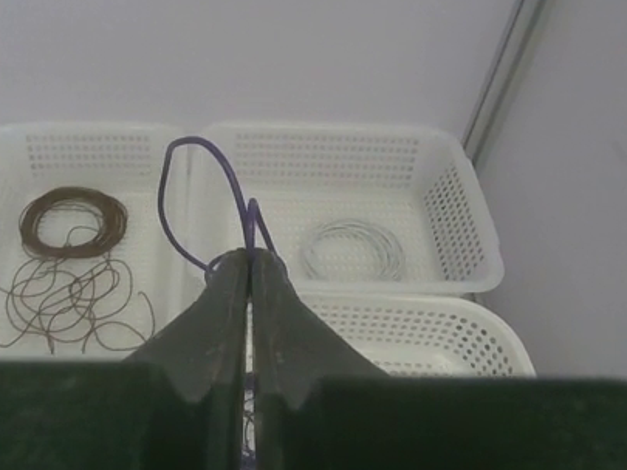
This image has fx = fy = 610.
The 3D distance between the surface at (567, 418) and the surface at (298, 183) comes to 33 inches.
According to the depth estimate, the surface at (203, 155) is 30 inches from the camera.
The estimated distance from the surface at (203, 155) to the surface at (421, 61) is 12 inches.
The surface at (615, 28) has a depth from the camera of 22 inches.
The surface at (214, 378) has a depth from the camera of 3 inches.
